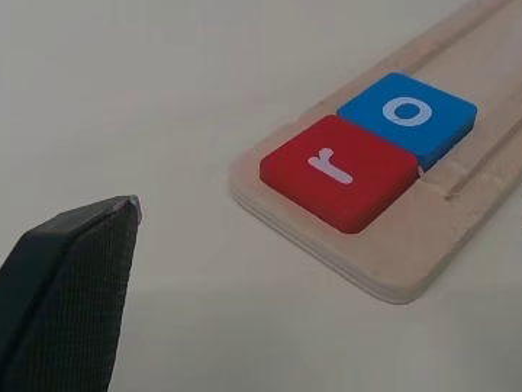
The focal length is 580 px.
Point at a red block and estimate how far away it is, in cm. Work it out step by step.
Location: (338, 170)
Endpoints: (292, 139), (392, 203)
Span in pixels = √((392 − 292)² + (203 − 139)²) = 119 px
Actual span ≈ 3.4 cm
Depth = focal length × actual span / span in pixels = 580 × 3.4 / 119 = 16.6 cm
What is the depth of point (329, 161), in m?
0.154
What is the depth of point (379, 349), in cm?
11.9
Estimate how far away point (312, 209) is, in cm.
14.6
